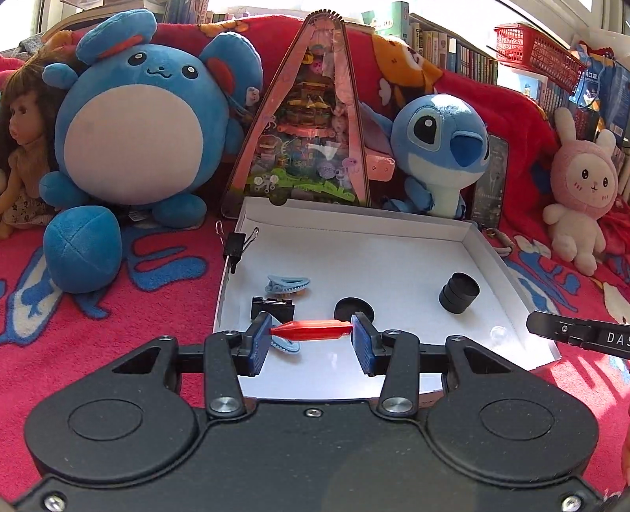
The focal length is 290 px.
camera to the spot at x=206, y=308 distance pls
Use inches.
8.8 inches.
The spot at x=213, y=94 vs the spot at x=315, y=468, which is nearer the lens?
The spot at x=315, y=468 sits closer.
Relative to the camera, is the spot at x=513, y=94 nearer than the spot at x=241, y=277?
Nope
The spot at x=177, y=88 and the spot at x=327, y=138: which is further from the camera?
The spot at x=327, y=138 lies farther out.
